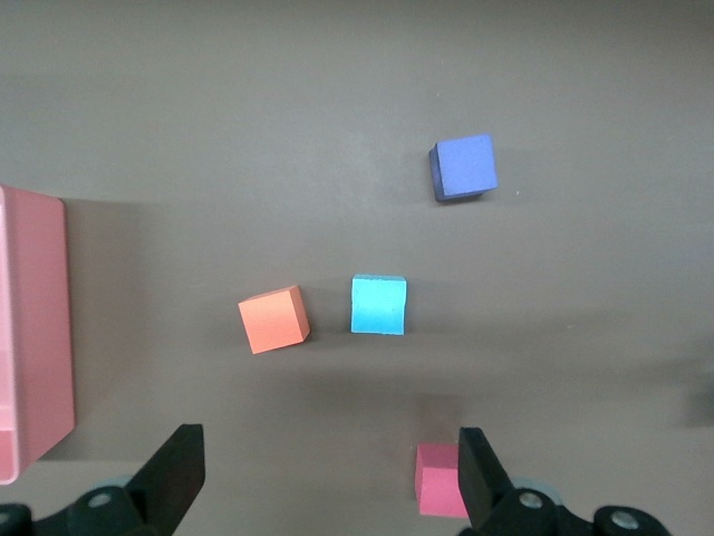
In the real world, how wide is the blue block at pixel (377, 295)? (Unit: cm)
5.7
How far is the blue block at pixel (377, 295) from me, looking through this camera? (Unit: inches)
18.9
